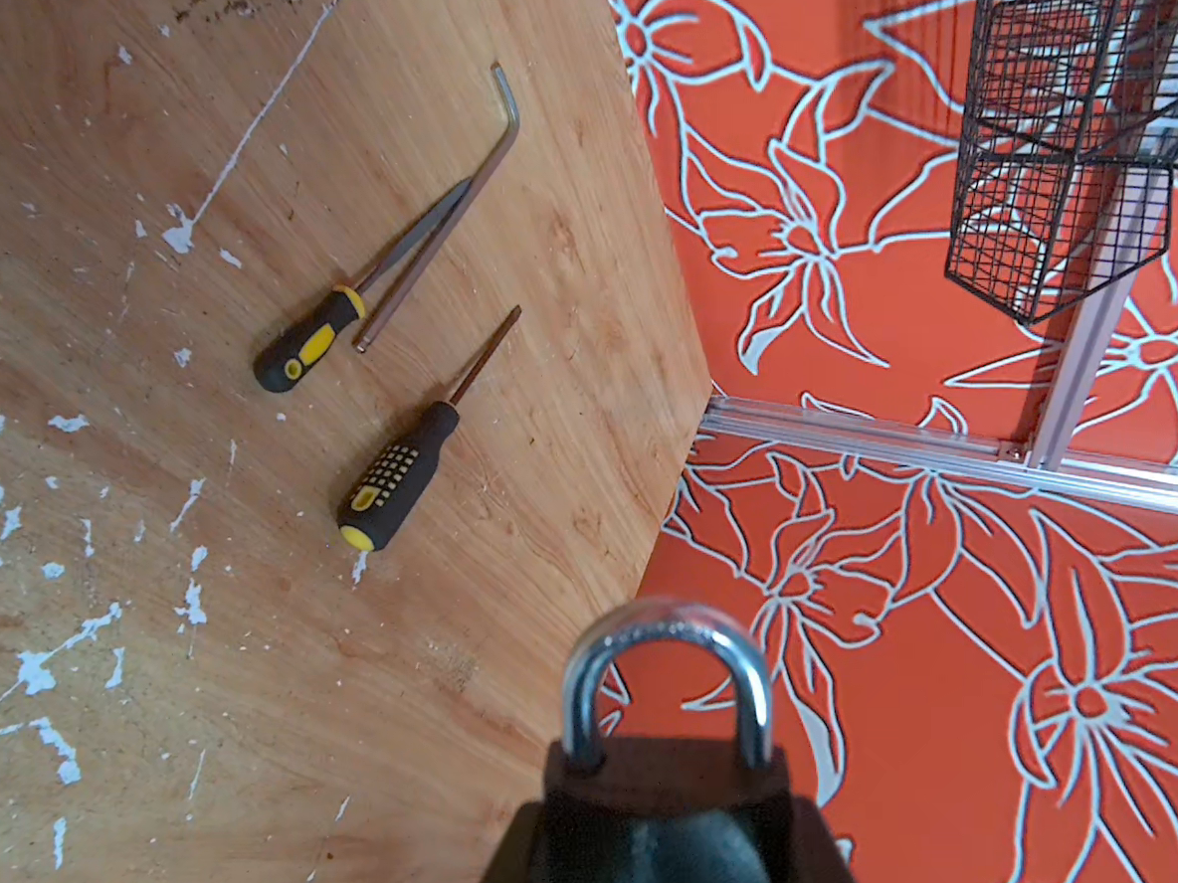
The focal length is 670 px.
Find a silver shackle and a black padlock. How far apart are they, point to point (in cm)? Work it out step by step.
Silver shackle: pixel (654, 618), depth ≈ 8.6 cm
Black padlock: pixel (667, 813), depth ≈ 8.4 cm
Difference across the image ≈ 2.2 cm
Depth difference = 8.6 − 8.4 = 0.2 cm
Straight-line distance = √(difference across the image² + depth difference²) = √(2.2² + 0.2²) = 2.2 cm
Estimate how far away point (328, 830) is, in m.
0.381
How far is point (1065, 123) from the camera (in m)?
0.472
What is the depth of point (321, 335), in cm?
31.2
